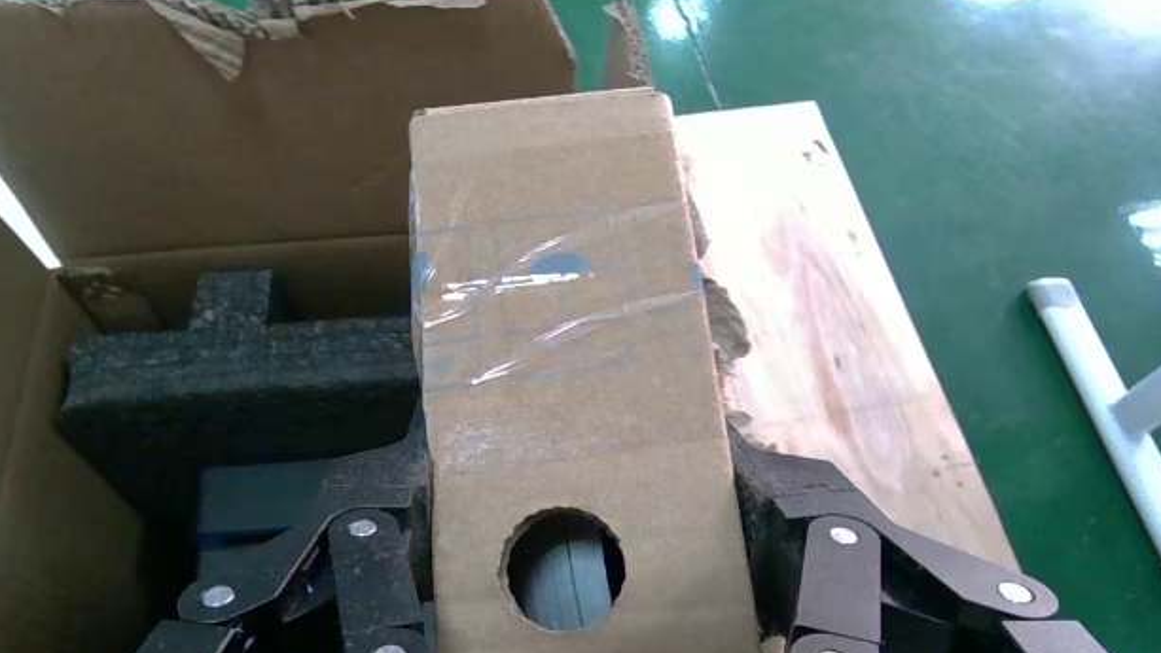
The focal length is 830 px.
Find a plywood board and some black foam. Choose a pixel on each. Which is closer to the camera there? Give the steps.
Plywood board: at (830, 309), depth ≈ 109.5 cm
Black foam: at (224, 377), depth ≈ 39.9 cm
Depths: 39.9 < 109.5
Closer: black foam
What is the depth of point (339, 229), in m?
0.428
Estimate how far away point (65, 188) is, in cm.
38.4
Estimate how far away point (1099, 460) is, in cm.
113.2
